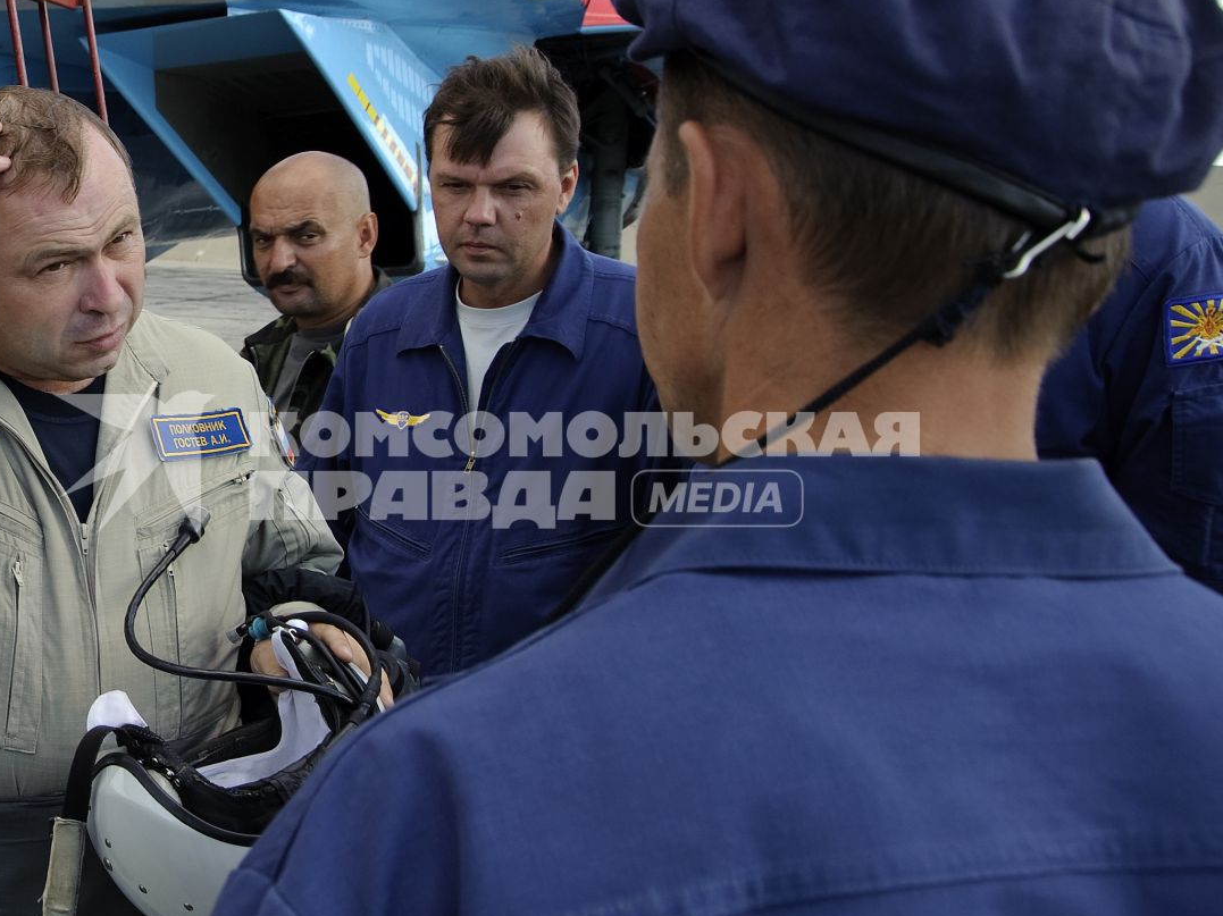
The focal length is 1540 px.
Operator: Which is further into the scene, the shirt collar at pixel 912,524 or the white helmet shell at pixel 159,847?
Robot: the white helmet shell
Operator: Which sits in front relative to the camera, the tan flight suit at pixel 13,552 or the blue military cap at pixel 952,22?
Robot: the blue military cap
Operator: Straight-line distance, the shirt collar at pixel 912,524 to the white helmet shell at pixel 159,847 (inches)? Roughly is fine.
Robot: approximately 26 inches
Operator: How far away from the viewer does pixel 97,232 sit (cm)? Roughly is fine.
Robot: approximately 135 centimeters
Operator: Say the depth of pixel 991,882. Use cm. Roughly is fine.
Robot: approximately 68 centimeters
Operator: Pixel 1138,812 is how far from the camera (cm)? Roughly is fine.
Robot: approximately 69 centimeters
